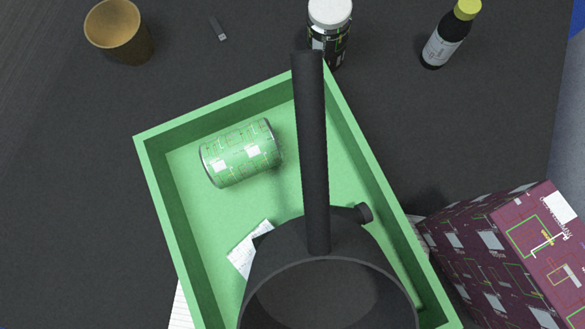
Q: In this photo, does the pot seen at 330,280 lie less than 7.2 in from the point the shot was taken from? (yes/no)
A: No.
Q: In this photo, does the spot at pixel 463,316 lie less than 40 in from the point the shot was taken from? (yes/no)
A: Yes.
Q: In this photo, does the box seen at 513,257 lie less than 7.4 in from the point the shot was taken from? (yes/no)
A: No.
Q: In this photo, does the USB stick seen at 217,28 lie less than 13 in from the point the shot was taken from? (yes/no)
A: No.
